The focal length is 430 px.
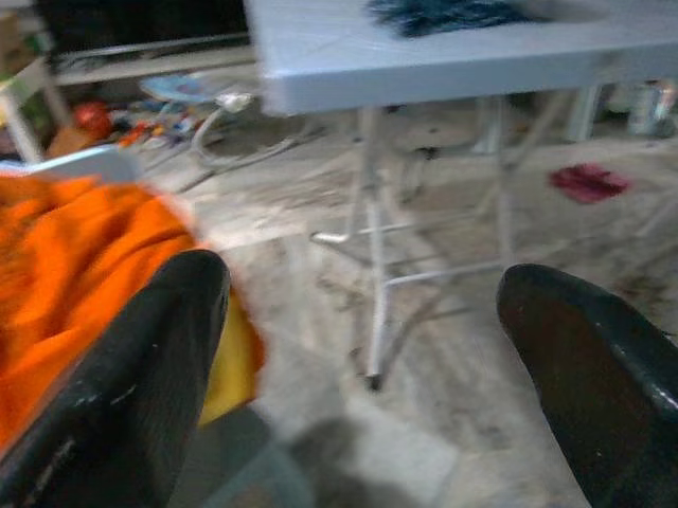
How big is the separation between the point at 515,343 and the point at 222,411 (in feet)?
1.08

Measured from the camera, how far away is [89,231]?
0.36m

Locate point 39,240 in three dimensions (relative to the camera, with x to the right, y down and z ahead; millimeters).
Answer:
(-230, -9, 328)

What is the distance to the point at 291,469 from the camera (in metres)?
0.75

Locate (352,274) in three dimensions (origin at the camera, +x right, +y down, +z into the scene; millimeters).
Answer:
(29, 66, 1306)

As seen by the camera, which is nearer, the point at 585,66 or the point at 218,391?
the point at 218,391

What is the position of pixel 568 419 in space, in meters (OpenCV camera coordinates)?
(0.040, 0.030, 0.077)

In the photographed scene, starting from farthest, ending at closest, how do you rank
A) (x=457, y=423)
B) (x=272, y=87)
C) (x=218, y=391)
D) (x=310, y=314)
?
(x=310, y=314) → (x=457, y=423) → (x=272, y=87) → (x=218, y=391)

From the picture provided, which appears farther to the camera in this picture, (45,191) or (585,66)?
(585,66)

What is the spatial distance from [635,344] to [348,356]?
1043 millimetres

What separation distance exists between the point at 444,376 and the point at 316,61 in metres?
0.79

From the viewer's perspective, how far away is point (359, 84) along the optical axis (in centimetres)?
45.7

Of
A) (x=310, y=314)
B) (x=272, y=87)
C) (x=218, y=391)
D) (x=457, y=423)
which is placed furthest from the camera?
(x=310, y=314)

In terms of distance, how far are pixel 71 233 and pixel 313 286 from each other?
0.94m

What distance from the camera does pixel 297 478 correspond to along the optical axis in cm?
76.7

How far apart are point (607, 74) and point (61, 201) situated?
58.7 centimetres

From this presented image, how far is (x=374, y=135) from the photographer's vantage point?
82.9 cm

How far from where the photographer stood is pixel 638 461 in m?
0.06

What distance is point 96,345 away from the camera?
6.1 centimetres

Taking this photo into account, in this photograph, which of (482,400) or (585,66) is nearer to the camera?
(585,66)

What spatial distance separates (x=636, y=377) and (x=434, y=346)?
41.95 inches

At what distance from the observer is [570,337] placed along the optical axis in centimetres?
7.6

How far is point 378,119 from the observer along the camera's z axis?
2.598 ft
